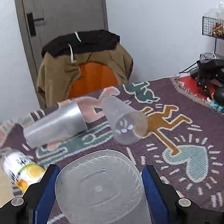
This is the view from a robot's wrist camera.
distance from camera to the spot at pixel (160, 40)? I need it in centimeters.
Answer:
115.7 centimeters
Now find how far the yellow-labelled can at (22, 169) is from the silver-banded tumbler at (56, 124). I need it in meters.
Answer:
0.147 meters
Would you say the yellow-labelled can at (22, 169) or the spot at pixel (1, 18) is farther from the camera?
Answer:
the spot at pixel (1, 18)
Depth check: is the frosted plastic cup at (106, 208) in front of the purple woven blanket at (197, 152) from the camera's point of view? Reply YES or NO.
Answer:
YES
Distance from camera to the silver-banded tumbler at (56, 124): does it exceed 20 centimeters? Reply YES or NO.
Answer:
YES
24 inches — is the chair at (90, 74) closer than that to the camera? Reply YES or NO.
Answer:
NO
